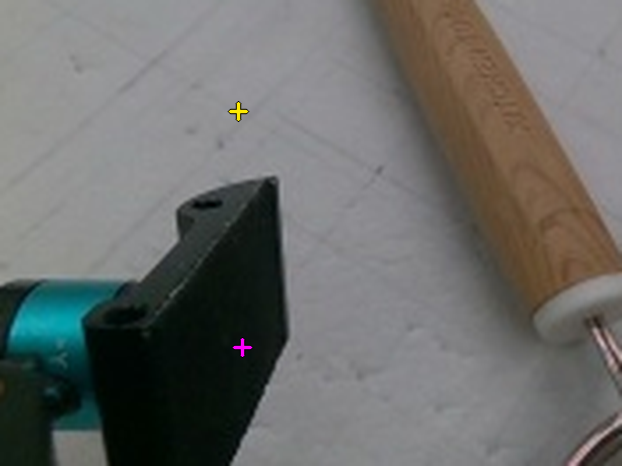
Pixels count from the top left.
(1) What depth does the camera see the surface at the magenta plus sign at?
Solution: about 9.1cm
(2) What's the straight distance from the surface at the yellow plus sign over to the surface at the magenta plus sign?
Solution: about 8.8cm
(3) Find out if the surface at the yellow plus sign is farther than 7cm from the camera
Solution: yes
